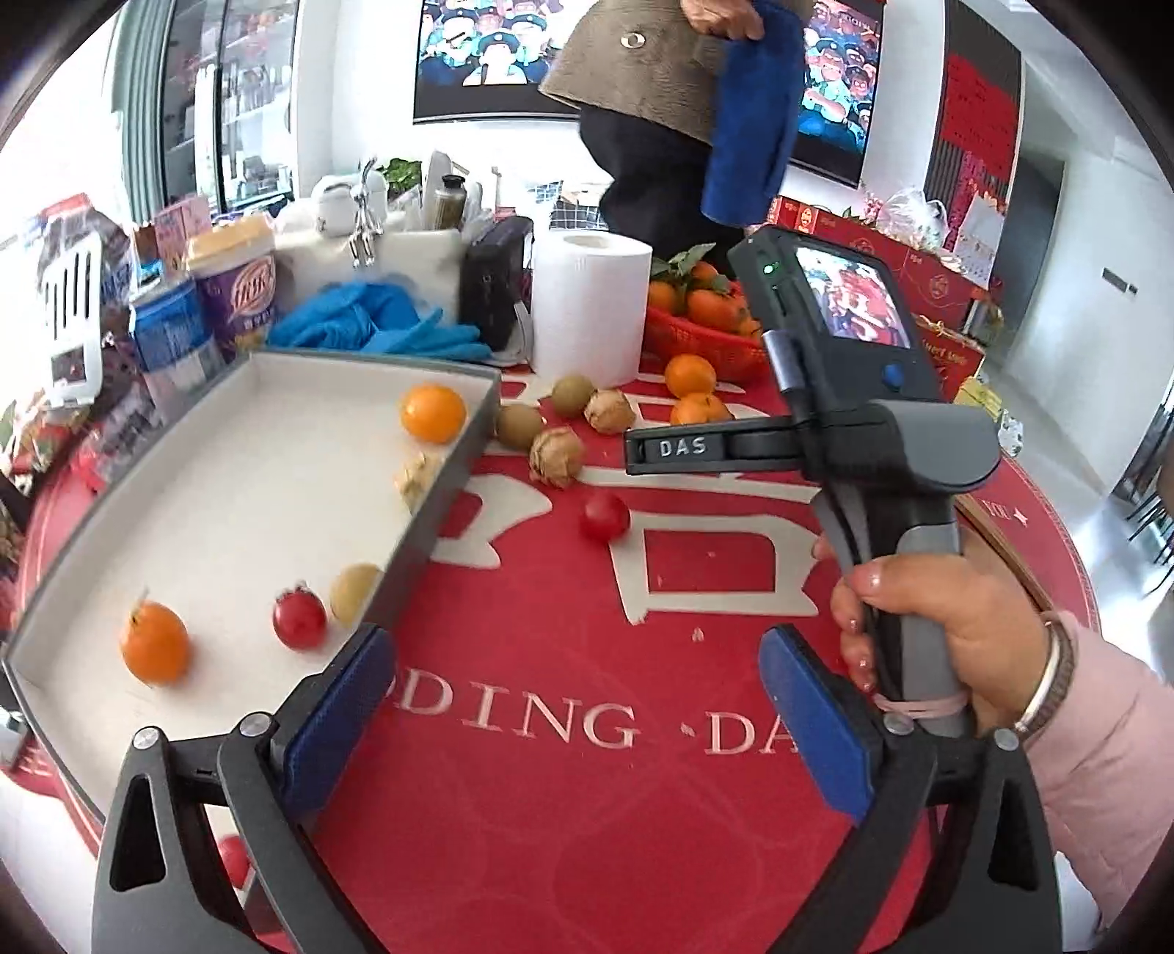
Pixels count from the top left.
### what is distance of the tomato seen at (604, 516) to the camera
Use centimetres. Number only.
20.1

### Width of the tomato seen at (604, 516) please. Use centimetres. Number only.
2.3

